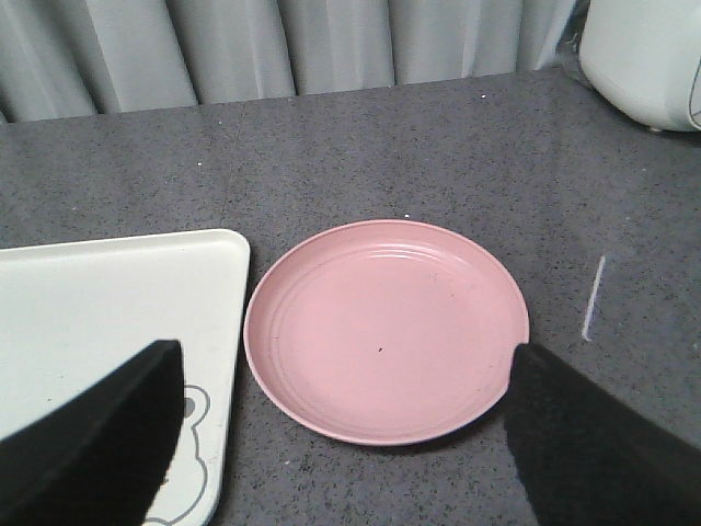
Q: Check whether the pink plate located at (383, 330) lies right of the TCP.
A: Yes
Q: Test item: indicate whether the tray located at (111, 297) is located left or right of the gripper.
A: Left
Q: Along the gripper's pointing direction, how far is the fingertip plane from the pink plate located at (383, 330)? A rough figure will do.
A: 25 centimetres
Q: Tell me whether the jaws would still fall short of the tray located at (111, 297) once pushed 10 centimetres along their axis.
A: Yes
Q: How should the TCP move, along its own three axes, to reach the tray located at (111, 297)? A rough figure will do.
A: Left: 20 centimetres, down: 13 centimetres, forward: 31 centimetres
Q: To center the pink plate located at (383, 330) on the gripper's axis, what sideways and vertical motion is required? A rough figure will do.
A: Right: 3 centimetres, down: 13 centimetres
